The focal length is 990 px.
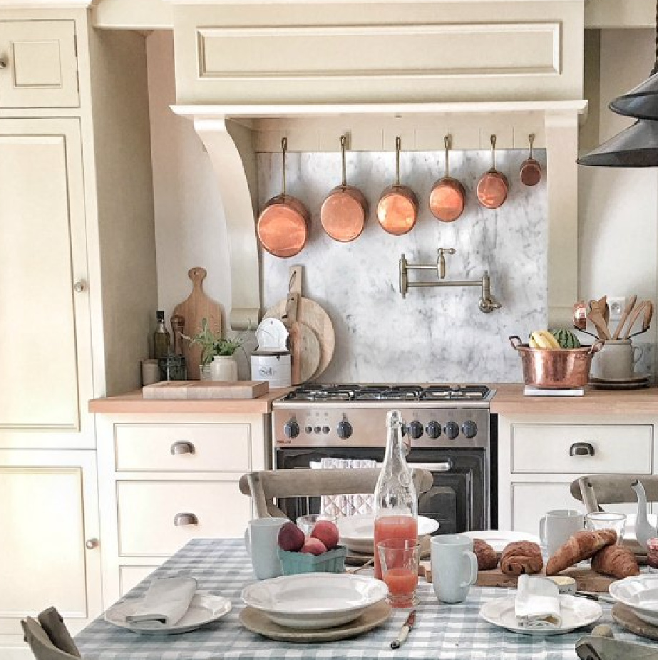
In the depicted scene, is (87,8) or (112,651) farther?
(87,8)

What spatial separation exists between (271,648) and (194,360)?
2.45 meters

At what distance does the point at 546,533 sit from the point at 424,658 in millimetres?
561

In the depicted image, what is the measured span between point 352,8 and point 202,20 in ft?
1.64

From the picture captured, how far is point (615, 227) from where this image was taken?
146 inches

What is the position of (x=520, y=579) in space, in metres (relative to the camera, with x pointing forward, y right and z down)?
(1.67, 0.33, 0.42)

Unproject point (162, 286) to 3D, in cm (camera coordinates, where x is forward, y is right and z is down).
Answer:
(395, -67, -17)

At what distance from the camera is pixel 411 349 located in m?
3.85

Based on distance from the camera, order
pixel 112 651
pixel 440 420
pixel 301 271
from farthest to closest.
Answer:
pixel 301 271 > pixel 440 420 > pixel 112 651

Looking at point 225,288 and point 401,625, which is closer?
point 401,625

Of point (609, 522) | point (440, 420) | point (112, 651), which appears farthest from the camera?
point (440, 420)

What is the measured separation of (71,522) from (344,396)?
104 cm

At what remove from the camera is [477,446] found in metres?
3.20

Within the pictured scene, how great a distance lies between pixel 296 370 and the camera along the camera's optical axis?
12.5 ft

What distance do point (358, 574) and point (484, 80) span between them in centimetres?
198

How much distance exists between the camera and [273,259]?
153 inches

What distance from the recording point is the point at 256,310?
386 cm

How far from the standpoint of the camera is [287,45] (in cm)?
326

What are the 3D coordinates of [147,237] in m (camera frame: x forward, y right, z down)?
(3.85, -0.71, -0.36)

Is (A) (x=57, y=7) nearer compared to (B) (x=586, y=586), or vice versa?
(B) (x=586, y=586)

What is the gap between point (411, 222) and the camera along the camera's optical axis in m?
3.71

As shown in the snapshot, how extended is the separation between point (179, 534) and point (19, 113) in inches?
60.1

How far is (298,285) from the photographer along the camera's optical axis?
3.85 meters
